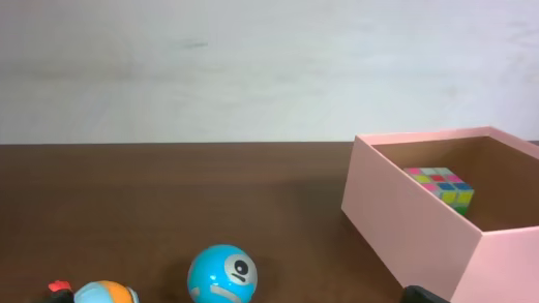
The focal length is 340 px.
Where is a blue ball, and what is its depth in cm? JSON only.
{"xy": [223, 272], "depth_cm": 26.1}
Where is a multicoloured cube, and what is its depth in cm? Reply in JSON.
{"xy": [440, 181], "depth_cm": 38.1}
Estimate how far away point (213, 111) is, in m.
0.59
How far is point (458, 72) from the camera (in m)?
0.58
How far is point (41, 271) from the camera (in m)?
0.33
